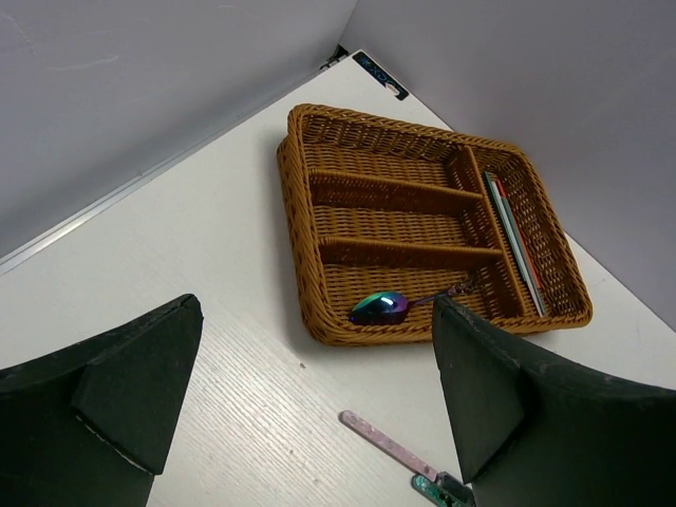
Query: Point 562,168 or point 256,350, which one's closer?
Result: Point 256,350.
Query: Point 635,284 or point 60,41, which one's closer?
Result: Point 60,41.
Query: Point 101,395 or point 207,280, which one's closer?
Result: Point 101,395.
Query: Give the 3D distance separating point 101,395 and point 256,350.
Result: 33 centimetres.
Query: How far is point 136,339 away from point 60,41?
Result: 29 centimetres.
Query: At what distance from the camera does point 136,339 appear?
Result: 10 centimetres.
Query: How much is the distance from point 562,168 to point 207,280?
Result: 56 centimetres.
